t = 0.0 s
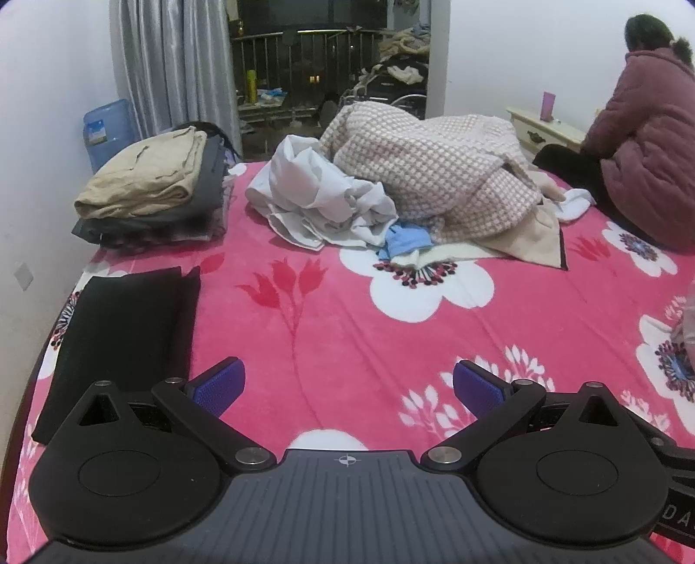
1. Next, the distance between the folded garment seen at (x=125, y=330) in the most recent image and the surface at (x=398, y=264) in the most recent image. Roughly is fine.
386 millimeters
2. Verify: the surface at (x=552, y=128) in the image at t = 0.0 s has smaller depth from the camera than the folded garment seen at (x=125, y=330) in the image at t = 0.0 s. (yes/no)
no
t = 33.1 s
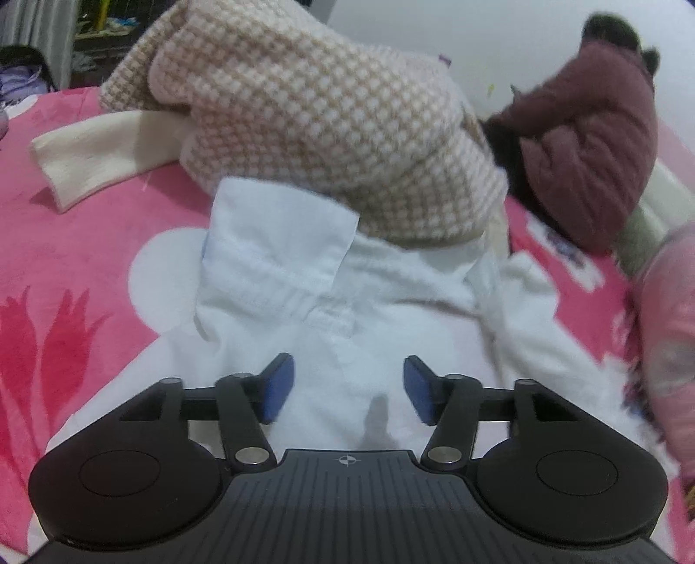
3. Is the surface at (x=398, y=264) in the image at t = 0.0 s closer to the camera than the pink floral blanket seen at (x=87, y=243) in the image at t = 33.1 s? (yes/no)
no
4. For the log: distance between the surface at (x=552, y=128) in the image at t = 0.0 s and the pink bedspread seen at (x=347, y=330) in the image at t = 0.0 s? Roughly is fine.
1476 millimeters
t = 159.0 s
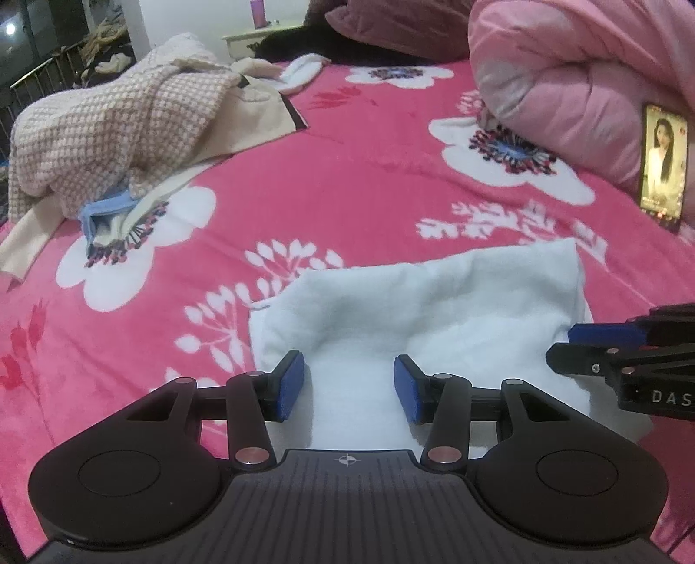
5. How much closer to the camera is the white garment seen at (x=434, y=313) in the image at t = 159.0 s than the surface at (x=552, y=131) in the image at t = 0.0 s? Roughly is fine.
988 millimeters
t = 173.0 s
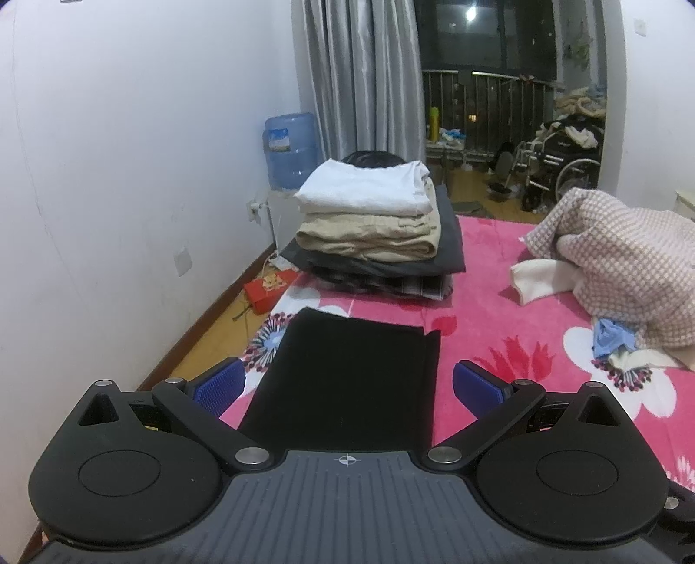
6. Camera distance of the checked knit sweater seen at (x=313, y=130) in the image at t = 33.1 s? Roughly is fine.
198 millimeters
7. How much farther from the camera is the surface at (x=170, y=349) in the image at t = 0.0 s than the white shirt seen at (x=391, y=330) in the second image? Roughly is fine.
98 millimeters
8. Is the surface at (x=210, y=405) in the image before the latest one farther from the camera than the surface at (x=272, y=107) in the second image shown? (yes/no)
no
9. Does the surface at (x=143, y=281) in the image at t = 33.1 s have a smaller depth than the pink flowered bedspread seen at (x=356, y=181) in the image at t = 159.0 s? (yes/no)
yes
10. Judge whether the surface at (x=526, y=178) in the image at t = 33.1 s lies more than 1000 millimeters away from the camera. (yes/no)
no
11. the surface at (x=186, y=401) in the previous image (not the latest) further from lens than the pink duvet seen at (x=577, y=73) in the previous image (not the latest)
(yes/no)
no
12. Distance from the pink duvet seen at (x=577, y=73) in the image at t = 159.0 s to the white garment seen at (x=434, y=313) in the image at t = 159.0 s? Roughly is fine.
370 millimeters
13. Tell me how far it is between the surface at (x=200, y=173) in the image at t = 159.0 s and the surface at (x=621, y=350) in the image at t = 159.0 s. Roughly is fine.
447 millimeters
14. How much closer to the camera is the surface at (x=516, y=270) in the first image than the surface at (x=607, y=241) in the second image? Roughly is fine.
161 millimeters
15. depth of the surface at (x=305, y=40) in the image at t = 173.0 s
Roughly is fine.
1298 millimeters
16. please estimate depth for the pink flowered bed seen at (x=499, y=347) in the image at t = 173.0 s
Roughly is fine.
444 millimeters
